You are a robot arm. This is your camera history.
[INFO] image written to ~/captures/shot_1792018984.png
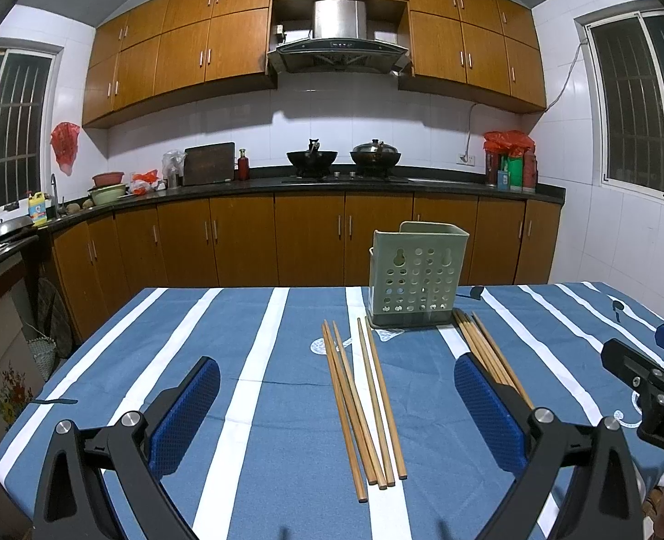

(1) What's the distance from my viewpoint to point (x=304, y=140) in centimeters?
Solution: around 186.6 centimetres
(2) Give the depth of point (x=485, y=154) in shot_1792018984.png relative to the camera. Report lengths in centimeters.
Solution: around 188.1 centimetres
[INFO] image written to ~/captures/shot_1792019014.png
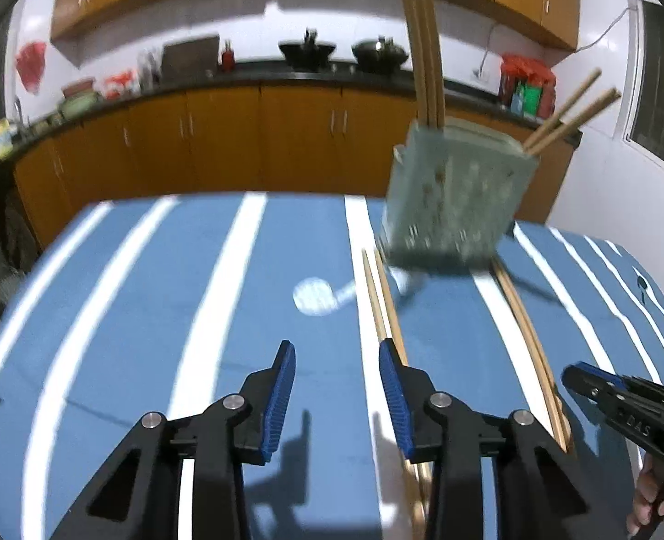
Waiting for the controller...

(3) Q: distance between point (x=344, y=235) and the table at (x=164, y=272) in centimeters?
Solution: around 19.6 centimetres
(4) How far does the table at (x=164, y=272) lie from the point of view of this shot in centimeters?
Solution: around 24.3 centimetres
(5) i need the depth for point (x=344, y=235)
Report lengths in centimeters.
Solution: around 31.3 centimetres
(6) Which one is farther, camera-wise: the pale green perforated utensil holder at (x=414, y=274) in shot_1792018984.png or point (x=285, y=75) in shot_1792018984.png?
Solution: point (x=285, y=75) in shot_1792018984.png
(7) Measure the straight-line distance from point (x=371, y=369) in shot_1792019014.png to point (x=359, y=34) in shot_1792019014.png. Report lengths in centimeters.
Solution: around 190.1 centimetres
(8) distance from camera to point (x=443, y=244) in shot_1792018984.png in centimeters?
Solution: around 35.3 centimetres
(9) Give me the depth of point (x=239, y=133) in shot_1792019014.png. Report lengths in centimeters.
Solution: around 121.0 centimetres
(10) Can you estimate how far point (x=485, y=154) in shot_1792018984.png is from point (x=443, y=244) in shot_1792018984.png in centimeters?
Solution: around 207.1 centimetres
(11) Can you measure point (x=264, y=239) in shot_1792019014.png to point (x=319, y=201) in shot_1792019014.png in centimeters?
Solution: around 10.4 centimetres
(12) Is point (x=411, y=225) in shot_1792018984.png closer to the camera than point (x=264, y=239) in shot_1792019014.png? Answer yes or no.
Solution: no
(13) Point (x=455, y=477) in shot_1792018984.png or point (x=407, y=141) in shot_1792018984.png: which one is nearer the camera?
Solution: point (x=455, y=477) in shot_1792018984.png
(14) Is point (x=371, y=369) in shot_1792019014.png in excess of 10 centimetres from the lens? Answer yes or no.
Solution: yes
